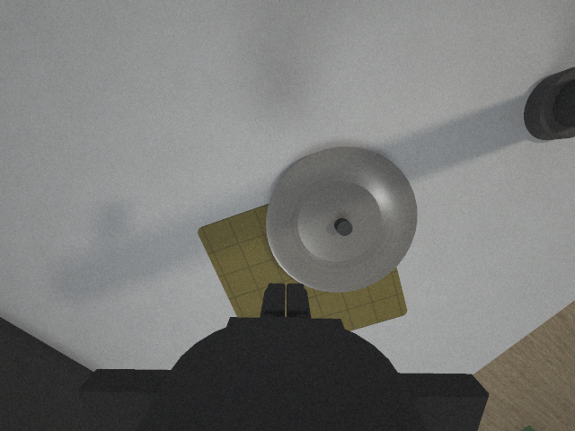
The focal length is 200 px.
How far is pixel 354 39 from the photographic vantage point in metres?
0.273

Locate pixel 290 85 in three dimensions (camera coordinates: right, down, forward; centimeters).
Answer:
(0.4, -18.1, 28.5)

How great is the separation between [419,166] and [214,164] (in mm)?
311

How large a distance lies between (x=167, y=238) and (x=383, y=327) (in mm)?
412

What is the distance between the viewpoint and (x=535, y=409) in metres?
1.460

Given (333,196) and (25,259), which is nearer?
(333,196)

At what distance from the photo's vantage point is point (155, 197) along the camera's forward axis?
0.321 metres

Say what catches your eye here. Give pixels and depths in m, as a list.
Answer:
- plate (333, 197): 0.316 m
- cap (343, 226): 0.307 m

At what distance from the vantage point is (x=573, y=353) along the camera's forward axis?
53.09 inches

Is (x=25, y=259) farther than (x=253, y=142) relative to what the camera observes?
Yes

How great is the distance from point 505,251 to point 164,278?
57.9cm

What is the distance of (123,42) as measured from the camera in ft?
0.895

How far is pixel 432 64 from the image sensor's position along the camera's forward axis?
28.0cm

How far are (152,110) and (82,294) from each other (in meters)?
0.339

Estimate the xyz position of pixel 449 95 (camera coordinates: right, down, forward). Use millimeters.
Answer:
(229, -169, 289)

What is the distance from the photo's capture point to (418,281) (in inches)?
14.02

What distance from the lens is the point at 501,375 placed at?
1.389 m

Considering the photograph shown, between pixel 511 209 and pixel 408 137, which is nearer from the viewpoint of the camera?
pixel 408 137
